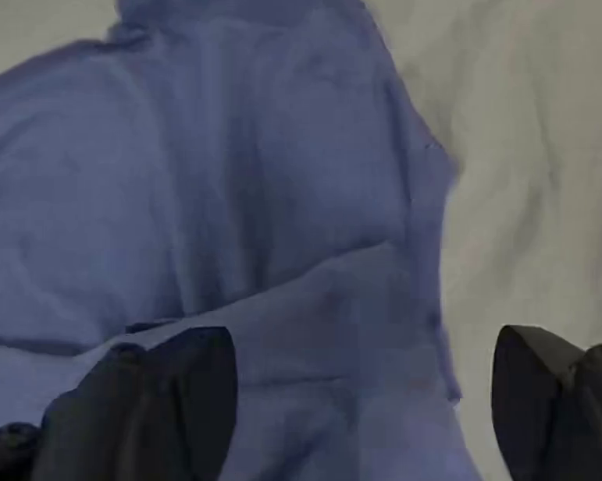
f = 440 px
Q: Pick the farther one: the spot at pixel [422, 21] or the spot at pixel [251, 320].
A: the spot at pixel [422, 21]
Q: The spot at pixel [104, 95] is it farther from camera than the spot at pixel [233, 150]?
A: yes
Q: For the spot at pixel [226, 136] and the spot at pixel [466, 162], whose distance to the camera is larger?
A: the spot at pixel [226, 136]
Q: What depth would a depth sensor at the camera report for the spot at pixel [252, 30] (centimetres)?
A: 29.7 cm
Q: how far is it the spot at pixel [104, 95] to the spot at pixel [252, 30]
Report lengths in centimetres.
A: 13.1 cm
